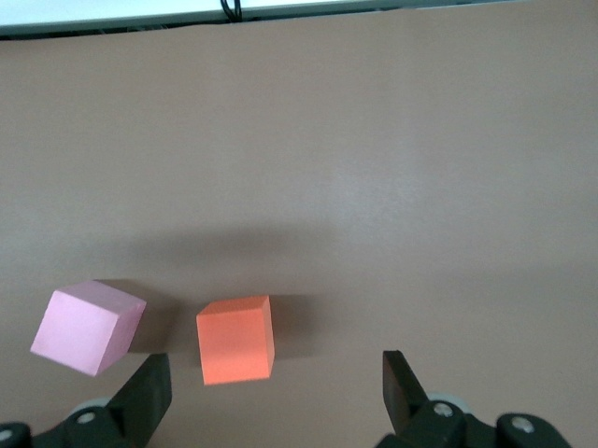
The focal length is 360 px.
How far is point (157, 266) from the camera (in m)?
0.378
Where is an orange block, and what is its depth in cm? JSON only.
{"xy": [234, 327], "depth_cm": 31.8}
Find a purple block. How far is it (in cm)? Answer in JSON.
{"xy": [88, 327], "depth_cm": 31.9}
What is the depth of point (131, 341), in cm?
37.8
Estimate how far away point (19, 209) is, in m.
0.380
